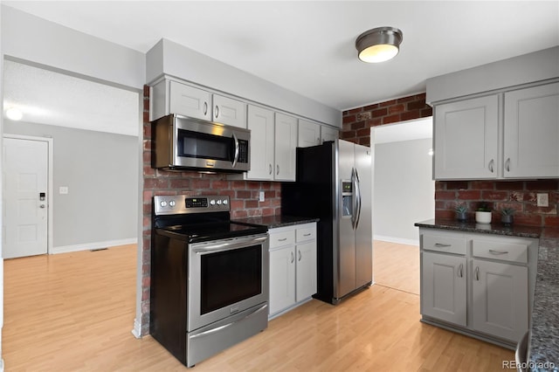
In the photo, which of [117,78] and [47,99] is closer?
[117,78]

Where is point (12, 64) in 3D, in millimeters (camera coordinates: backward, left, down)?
(-2559, 2411, -1101)

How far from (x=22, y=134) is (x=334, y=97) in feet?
16.7

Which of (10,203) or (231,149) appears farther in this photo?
(10,203)

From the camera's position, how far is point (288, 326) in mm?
2549

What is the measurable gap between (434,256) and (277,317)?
1.55 m

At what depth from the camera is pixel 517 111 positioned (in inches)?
93.5

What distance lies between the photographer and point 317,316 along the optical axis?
2.74 metres

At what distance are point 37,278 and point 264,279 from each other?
3346 millimetres

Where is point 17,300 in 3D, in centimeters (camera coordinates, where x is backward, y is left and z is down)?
(-299, 277, 121)

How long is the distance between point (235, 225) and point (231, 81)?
1.31 metres

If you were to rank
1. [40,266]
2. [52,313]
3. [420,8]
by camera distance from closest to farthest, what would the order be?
[420,8]
[52,313]
[40,266]

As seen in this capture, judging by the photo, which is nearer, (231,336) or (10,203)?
(231,336)

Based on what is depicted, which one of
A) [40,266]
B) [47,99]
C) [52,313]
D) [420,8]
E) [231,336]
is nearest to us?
[420,8]

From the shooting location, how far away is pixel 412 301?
121 inches

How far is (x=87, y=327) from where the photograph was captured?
2.47 m

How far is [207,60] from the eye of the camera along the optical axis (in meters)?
2.40

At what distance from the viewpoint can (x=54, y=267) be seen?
4.20m

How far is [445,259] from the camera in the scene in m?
2.46

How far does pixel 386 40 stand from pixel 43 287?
4.44 meters

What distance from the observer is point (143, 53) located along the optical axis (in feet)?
7.70

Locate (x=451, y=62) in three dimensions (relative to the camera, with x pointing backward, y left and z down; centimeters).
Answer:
(-248, -150, -108)

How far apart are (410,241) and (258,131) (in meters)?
4.73
